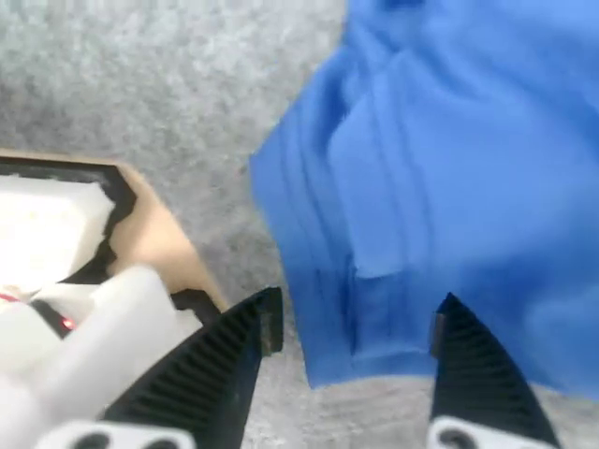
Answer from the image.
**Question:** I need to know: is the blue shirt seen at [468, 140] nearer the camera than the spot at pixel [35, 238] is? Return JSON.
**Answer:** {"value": true}

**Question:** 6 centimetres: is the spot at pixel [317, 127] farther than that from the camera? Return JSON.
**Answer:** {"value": true}

